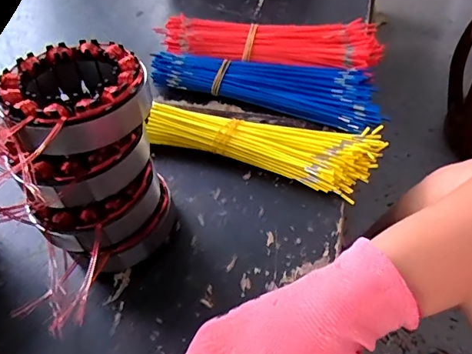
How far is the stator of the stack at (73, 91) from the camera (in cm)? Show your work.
Edge pixels: (0, 98), (151, 98)
Actual span ≈ 9.8 cm
Span in the image = 151 - 0 = 151 px
Focal length ≈ 450 px
Depth = focal length · actual span / span in the image = 450 · 9.8 / 151 = 29.2 cm
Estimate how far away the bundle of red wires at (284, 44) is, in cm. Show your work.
Edge pixels: (164, 39), (381, 44)
Actual span ≈ 26.2 cm
Span in the image = √((381 - 164)² + (44 - 39)²) = 217 px
Depth = focal length · actual span / span in the image = 450 · 26.2 / 217 = 54.3 cm
